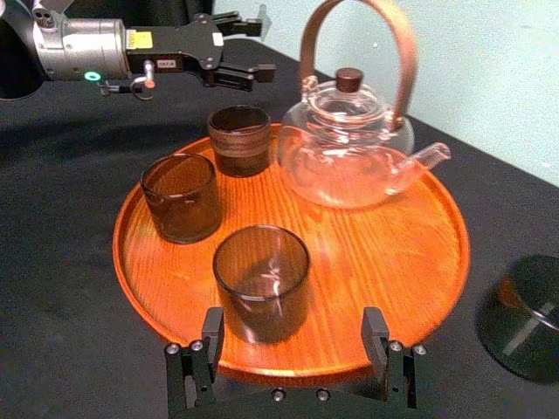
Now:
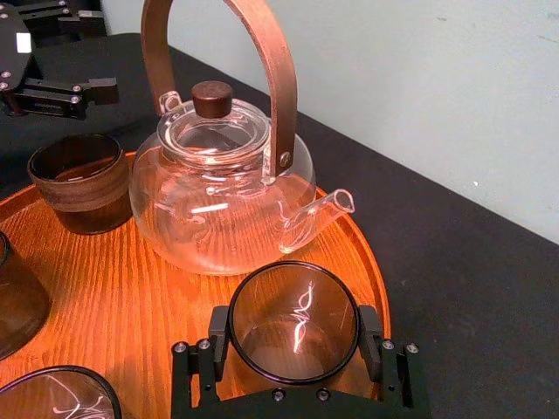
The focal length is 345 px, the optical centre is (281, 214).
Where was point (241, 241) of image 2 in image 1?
[357, 182]
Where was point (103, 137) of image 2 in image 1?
[253, 108]
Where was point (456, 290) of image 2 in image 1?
[520, 236]
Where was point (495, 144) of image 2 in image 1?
out of view
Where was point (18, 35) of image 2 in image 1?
[214, 34]
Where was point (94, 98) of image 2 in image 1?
[258, 77]
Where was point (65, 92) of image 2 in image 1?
[244, 71]
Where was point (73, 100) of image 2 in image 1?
[250, 77]
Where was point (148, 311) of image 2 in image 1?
[288, 225]
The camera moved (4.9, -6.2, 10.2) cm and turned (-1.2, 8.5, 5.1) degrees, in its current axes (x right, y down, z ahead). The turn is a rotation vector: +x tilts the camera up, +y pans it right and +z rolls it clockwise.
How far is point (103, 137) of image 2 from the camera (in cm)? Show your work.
Same point in image 1: (253, 108)
Lens distortion: small
With the camera's turn undone = (253, 108) rotated by (1.2, -8.5, -5.1) degrees = (190, 103)
Parallax in x = 190 - 103 = 87 px
Pixels from centre = 190 - 281 = -91 px
Depth = (focal length * move right - pixels from centre * move ahead) / parallax = (345 * 4.9 - (-91) * 10.2) / 87 = (1690.5 - (-928.2)) / 87 = 2618.7 / 87 = 30.1 cm
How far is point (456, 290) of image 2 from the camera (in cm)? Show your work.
Same point in image 1: (520, 236)
Lens distortion: small
With the camera's turn undone = (520, 236) rotated by (1.2, -8.5, -5.1) degrees = (451, 210)
Parallax in y = 210 - 290 = -80 px
Pixels from centre = 210 - 214 = -4 px
Depth = (focal length * move down - pixels from centre * move ahead) / parallax = (345 * (-6.2) - (-4) * 10.2) / (-80) = (-2139 - (-40.8)) / (-80) = -2098.2 / (-80) = 26.2 cm
